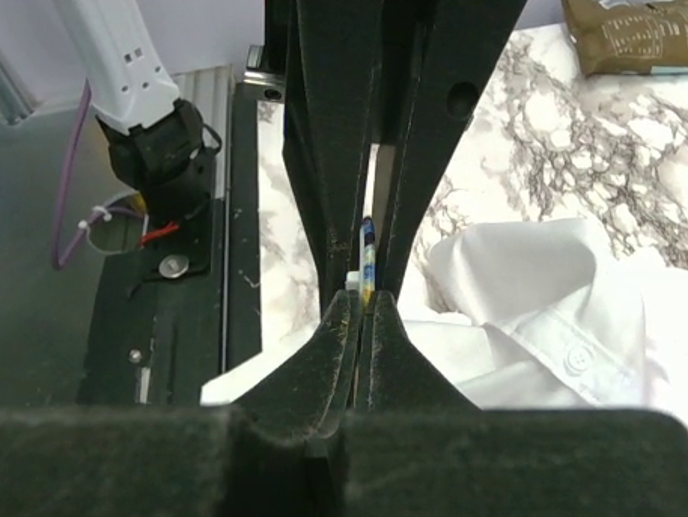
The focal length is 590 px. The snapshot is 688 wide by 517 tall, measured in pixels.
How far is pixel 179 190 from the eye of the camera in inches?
24.49

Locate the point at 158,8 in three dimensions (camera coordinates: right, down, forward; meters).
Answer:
(-0.247, -0.334, 0.790)

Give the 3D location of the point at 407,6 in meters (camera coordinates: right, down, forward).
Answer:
(0.016, -0.063, 0.144)

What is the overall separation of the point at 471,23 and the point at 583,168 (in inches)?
21.41

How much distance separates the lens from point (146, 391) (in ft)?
1.731

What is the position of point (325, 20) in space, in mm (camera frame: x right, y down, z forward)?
(-4, -54, 131)

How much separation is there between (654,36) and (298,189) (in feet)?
2.182

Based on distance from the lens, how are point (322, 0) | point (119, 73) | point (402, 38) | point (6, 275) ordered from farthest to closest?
point (6, 275), point (119, 73), point (402, 38), point (322, 0)

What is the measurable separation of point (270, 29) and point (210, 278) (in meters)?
0.445

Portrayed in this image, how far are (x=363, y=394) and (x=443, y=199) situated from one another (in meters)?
0.555

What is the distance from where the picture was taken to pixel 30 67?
827 millimetres

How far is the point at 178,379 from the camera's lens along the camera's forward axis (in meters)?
0.533

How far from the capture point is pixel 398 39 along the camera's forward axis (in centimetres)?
15.3

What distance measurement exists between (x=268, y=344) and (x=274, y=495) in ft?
1.629

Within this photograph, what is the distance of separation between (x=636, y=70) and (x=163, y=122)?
55.8cm

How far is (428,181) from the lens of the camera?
0.155m

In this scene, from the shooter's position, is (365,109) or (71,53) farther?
(71,53)

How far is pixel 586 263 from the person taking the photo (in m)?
0.323

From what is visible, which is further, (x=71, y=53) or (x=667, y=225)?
(x=71, y=53)

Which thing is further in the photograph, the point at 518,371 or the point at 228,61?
the point at 228,61

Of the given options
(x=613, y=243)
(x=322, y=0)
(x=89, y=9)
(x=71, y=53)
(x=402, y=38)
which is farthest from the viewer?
(x=71, y=53)

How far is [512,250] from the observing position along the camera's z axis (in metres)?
0.409

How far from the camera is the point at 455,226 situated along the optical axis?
596 millimetres
